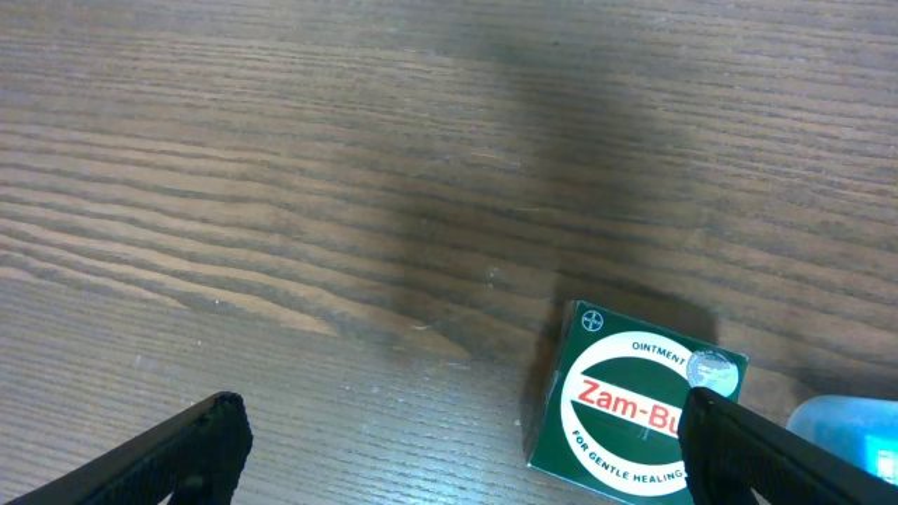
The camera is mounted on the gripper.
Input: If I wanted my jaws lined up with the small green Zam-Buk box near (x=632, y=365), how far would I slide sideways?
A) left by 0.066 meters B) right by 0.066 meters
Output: B
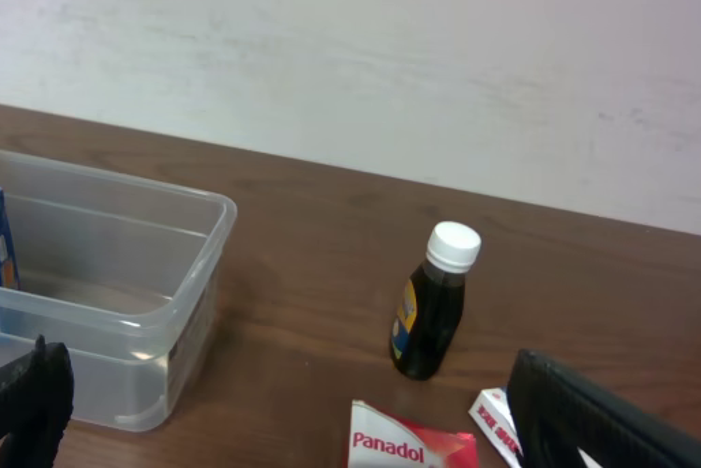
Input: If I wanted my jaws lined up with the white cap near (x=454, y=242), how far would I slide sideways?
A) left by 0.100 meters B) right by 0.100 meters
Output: B
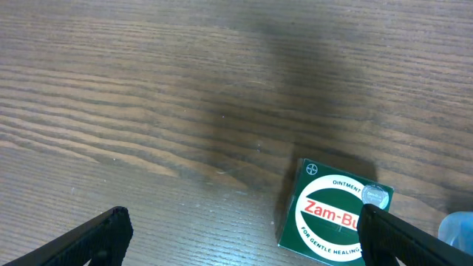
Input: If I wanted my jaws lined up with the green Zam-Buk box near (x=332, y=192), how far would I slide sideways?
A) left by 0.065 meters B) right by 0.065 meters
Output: B
